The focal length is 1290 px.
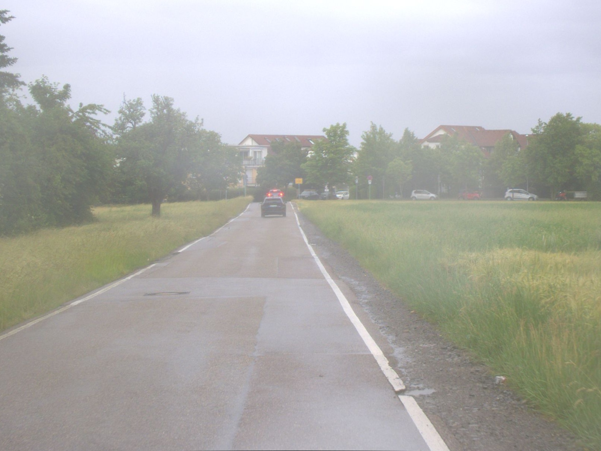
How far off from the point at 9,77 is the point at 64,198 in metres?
11.2

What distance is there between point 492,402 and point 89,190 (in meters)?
65.4

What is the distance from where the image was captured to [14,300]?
18.7 metres

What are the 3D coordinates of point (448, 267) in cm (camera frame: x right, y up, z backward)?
(212, -60, -1845)

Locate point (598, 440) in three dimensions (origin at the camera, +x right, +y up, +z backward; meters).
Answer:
(1.74, -1.25, -7.56)

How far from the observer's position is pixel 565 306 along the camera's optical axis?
38.5 feet

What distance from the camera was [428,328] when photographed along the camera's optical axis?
15.1 metres

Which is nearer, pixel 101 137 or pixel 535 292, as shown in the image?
pixel 535 292

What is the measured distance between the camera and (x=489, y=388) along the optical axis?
10.3m

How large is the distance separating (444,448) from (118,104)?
62.7m

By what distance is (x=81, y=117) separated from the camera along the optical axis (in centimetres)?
6988

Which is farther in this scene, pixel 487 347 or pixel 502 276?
pixel 502 276

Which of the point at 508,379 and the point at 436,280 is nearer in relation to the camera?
the point at 508,379

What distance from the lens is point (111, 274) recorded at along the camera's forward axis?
2736cm

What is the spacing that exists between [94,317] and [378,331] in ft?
15.8

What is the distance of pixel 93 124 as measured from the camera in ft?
234

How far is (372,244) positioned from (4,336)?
65.4ft

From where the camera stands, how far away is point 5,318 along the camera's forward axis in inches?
698

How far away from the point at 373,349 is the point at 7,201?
43.4 metres

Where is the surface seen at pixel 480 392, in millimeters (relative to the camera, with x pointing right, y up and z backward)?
(1430, -1314, -10211)

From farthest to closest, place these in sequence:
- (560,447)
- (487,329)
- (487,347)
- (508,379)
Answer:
(487,329) > (487,347) > (508,379) > (560,447)

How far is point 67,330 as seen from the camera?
16.1 meters

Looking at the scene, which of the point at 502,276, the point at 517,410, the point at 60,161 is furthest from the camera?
the point at 60,161
